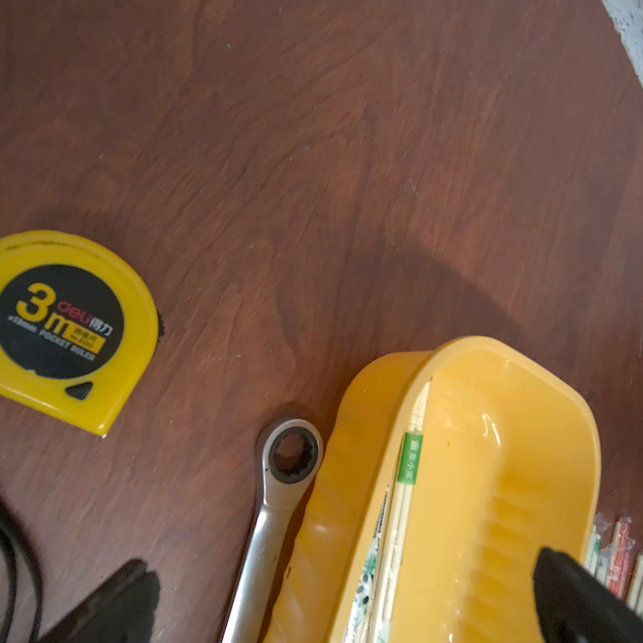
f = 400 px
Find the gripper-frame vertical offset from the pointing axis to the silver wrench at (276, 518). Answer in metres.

down by 0.071 m

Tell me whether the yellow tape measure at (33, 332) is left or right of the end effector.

left

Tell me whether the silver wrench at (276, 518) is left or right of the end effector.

left

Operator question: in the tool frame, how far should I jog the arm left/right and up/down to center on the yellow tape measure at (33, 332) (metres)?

left by 0.100 m / up by 0.032 m

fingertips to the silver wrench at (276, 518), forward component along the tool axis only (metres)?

~0.072 m

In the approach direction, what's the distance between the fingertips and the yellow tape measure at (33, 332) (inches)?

~2.0 in

